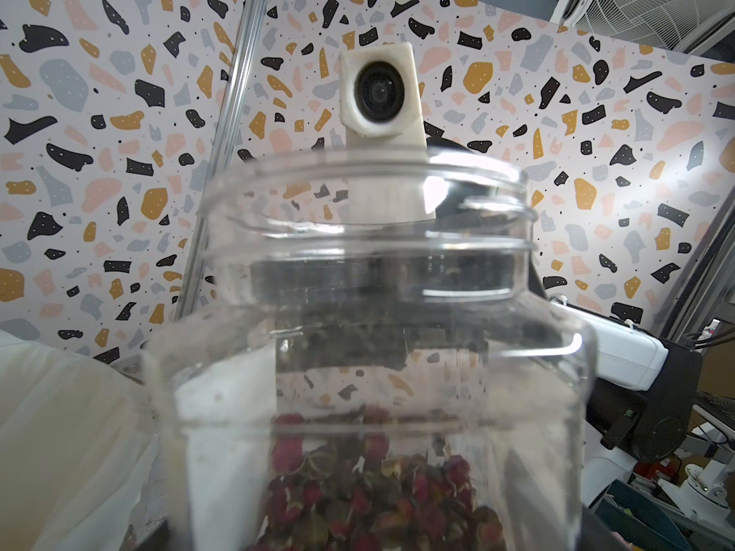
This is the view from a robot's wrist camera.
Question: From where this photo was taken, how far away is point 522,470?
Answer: 0.048 meters

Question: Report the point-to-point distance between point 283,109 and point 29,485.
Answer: 0.702 meters

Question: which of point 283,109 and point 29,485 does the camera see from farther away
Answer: point 283,109

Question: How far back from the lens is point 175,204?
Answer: 0.692 meters

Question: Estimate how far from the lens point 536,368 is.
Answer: 0.053 meters

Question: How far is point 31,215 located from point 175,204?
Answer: 0.232 meters

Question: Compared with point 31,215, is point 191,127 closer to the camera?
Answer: no

